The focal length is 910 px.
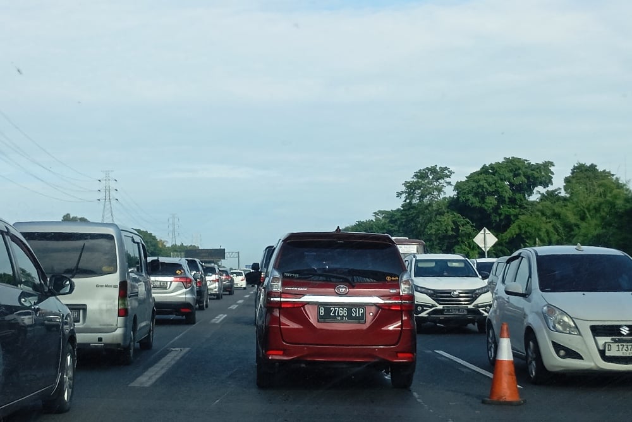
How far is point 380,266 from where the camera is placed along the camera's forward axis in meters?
10.1

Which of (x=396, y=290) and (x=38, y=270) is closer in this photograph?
(x=38, y=270)

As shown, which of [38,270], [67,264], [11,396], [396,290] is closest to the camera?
[11,396]

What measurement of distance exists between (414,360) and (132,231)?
619 cm

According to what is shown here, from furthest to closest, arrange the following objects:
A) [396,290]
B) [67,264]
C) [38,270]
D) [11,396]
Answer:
[67,264], [396,290], [38,270], [11,396]

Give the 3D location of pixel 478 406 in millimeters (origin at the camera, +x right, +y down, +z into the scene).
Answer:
(1662, 2003, 9336)

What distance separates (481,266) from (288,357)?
852 inches

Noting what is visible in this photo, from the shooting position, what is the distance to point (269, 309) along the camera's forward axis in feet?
32.4

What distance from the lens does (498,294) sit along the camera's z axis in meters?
13.1

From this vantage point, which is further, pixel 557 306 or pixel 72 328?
pixel 557 306

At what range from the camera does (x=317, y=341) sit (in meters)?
9.79

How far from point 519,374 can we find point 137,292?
5737mm

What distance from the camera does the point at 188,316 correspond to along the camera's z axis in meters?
23.7

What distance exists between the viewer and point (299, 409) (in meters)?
9.10

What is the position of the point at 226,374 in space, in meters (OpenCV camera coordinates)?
(-1.18, 2.17, 12.05)

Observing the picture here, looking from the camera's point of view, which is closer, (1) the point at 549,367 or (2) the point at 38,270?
(2) the point at 38,270

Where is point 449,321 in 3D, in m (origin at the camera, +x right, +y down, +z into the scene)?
(2.94, 2.45, 20.14)

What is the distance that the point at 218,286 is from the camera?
44562 mm

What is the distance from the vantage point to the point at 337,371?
1270cm

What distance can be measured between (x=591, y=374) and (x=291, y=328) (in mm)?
4001

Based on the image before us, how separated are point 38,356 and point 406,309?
13.2 ft

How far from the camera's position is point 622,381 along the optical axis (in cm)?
1138

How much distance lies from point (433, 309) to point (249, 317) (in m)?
8.57
